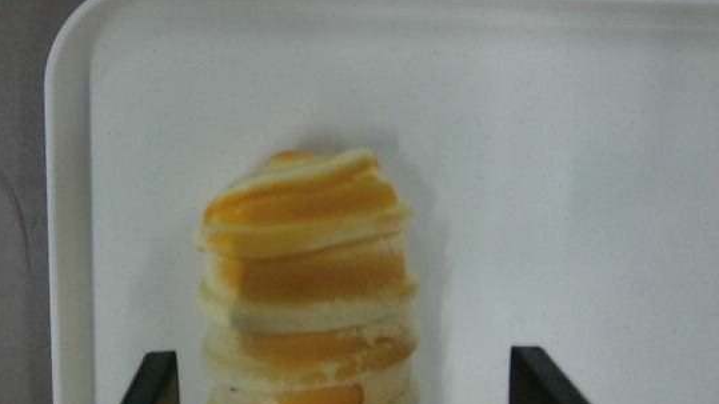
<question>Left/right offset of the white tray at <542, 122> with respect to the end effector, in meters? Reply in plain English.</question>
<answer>To be in line with the white tray at <542, 122>, the fingertips should slide 0.072 meters right.</answer>
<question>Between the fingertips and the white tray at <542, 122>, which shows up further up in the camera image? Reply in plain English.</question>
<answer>The white tray at <542, 122> is further up in the camera image.</answer>
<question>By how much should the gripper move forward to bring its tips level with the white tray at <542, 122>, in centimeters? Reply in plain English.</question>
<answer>Projected onto the approach axis, the distance from the fingertips to the white tray at <542, 122> comes to 5.5 centimeters.</answer>
